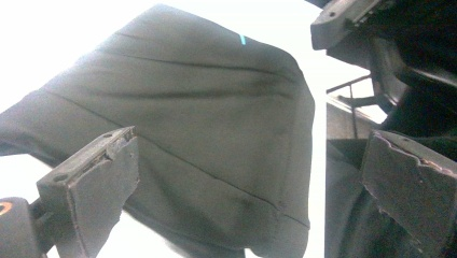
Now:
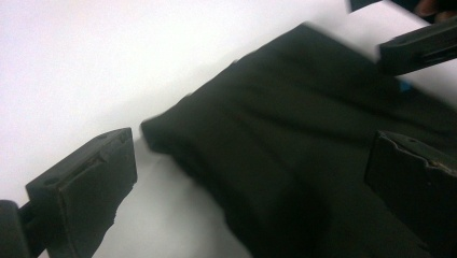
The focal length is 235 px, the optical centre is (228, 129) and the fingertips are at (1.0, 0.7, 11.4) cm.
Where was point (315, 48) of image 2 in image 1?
[168, 24]
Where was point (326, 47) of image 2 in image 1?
[181, 22]
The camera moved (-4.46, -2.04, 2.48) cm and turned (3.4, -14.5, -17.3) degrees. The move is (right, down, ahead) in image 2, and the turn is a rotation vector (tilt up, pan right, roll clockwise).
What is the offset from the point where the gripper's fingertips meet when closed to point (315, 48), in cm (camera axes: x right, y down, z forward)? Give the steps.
Same point in image 1: (168, 24)
Lens distortion: small
Without the rotation = (168, 24) rotated by (-3.4, 14.5, 17.3) degrees = (259, 38)
Parallax in x = 259 − 315 = -56 px
Pixels from centre = 259 − 228 = 31 px
Depth = (focal length × move right − pixels from centre × move ahead) / parallax = (235 × (-4.46) − 31 × 2.48) / (-56) = (-1048.1 − 76.88) / (-56) = -1124.98 / (-56) = 20.1 cm
Right of the camera = (x − centre x) × depth / focal length = (315 − 228) × 20.1 / 235 = 7.4 cm
Down from the camera = (y − centre y) × depth / focal length = (48 − 129) × 20.1 / 235 = -6.9 cm
Offset = (right, down, depth) − fingertips = (7.4, -6.9, 20.1) − (1.0, 0.7, 11.4) = (6.4, -7.6, 8.7) cm
Between the fingers? no
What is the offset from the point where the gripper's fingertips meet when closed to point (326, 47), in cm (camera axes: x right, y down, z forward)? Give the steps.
Same point in image 1: (181, 22)
Lens distortion: small
Without the rotation = (181, 22) rotated by (-3.4, 14.5, 17.3) degrees = (272, 38)
Parallax in x = 272 − 326 = -54 px
Pixels from centre = 272 − 228 = 44 px
Depth = (focal length × move right − pixels from centre × move ahead) / parallax = (235 × (-4.46) − 44 × 2.48) / (-54) = (-1048.1 − 109.12) / (-54) = -1157.22 / (-54) = 21.4 cm
Right of the camera = (x − centre x) × depth / focal length = (326 − 228) × 21.4 / 235 = 8.9 cm
Down from the camera = (y − centre y) × depth / focal length = (47 − 129) × 21.4 / 235 = -7.5 cm
Offset = (right, down, depth) − fingertips = (8.9, -7.5, 21.4) − (1.0, 0.7, 11.4) = (7.9, -8.2, 10.0) cm
Between the fingers? no
